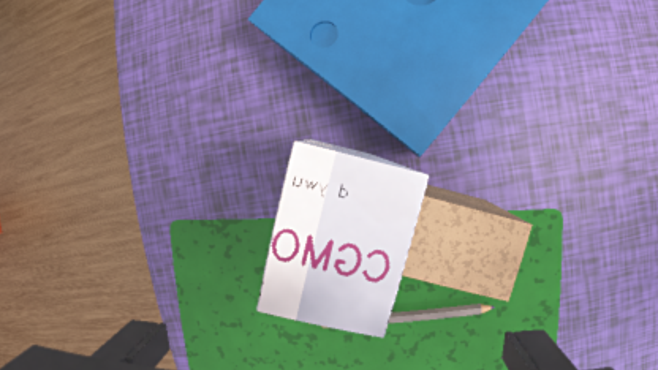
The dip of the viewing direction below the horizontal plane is 79 degrees.
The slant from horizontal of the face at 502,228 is 1 degree.
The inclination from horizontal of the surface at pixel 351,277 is 11 degrees.
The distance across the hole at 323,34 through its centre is 1.8 cm.
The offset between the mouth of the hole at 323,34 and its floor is 0.4 cm.
